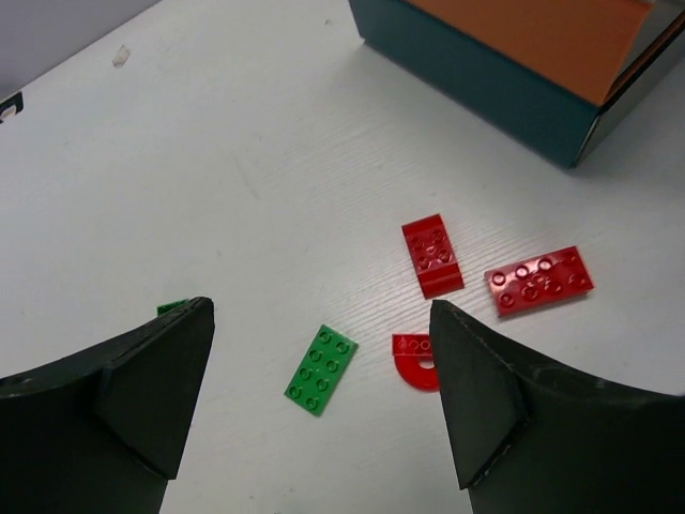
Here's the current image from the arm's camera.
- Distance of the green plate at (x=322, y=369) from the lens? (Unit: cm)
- Approximately 32.7 cm
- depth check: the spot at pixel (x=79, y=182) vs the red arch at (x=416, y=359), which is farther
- The spot at pixel (x=79, y=182)
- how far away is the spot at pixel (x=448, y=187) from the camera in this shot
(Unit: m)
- Approximately 0.344 m
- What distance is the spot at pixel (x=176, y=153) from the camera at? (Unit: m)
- Approximately 0.442 m
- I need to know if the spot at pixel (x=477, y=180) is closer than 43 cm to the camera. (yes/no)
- Yes
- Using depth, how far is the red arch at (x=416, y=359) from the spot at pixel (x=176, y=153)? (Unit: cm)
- Approximately 32.3 cm
